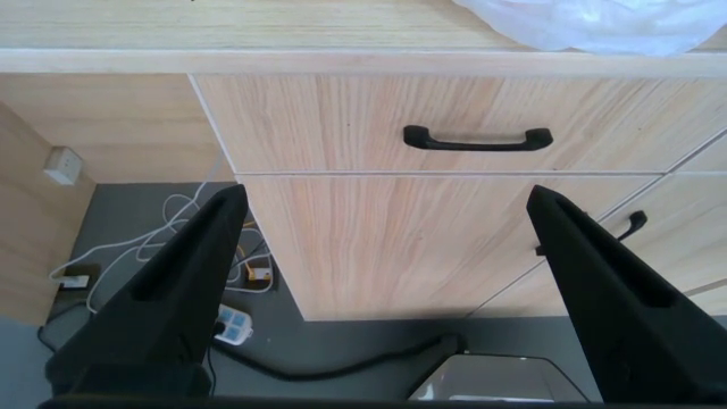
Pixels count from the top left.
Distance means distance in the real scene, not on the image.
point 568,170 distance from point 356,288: 0.412 meters
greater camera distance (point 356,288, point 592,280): point 356,288
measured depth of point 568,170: 0.361 meters
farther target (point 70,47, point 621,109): point 621,109
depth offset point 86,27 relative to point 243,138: -0.060 meters
